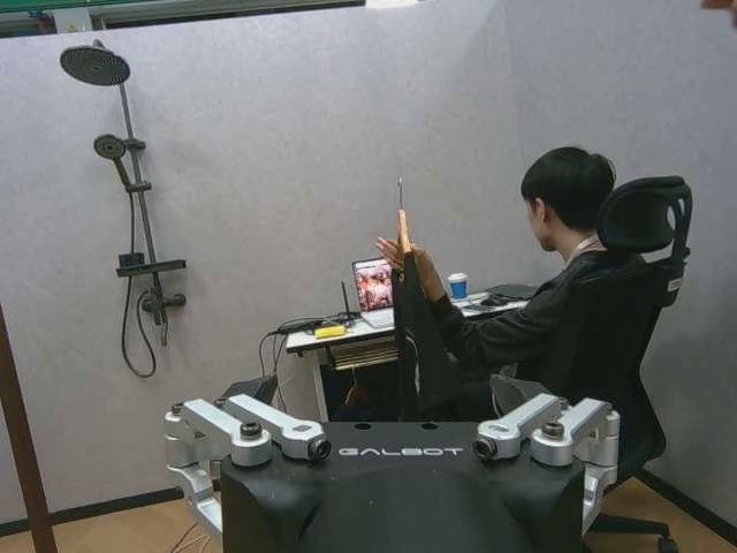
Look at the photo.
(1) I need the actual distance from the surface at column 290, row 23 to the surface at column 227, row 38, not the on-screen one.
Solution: 1.0 feet
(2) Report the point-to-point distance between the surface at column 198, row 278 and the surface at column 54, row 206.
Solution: 2.3 feet
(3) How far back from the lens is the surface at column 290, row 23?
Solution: 6.8 feet
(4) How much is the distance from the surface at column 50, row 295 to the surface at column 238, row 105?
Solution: 4.0 feet
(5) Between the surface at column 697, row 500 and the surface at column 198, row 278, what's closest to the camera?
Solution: The surface at column 697, row 500
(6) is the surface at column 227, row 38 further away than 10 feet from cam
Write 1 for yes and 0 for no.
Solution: 0
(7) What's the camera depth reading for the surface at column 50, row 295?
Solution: 6.6 feet
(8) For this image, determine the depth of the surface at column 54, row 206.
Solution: 6.5 feet
